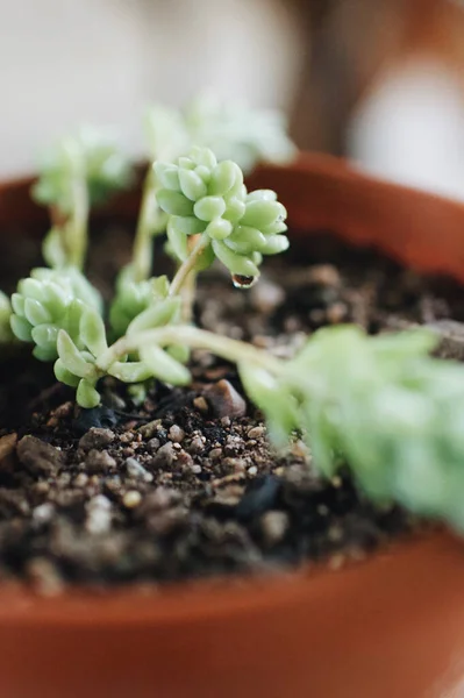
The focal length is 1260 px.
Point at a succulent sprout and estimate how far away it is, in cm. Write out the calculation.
Location: (220, 132)
Endpoints: (147, 125), (290, 139)
Apparent span = sqrt((290 - 147)^2 + (139 - 125)^2) = 144 px
Physical span: about 3.3 cm
Depth = focal length * physical span / apparent span = 1260 * 3.3 / 144 = 28.9 cm
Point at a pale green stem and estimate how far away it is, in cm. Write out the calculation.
Location: (193, 343)
Endpoints: (100, 355), (284, 362)
Apparent span = sqrt((284 - 100)^2 + (362 - 355)^2) = 184 px
Physical span: about 3.0 cm
Depth = focal length * physical span / apparent span = 1260 * 3.0 / 184 = 20.5 cm
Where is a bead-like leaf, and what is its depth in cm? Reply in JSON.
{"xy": [93, 332], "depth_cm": 22.3}
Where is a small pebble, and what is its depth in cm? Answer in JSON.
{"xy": [38, 456], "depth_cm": 22.3}
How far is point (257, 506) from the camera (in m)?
0.205
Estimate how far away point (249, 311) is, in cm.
28.8
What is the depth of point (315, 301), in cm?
28.3
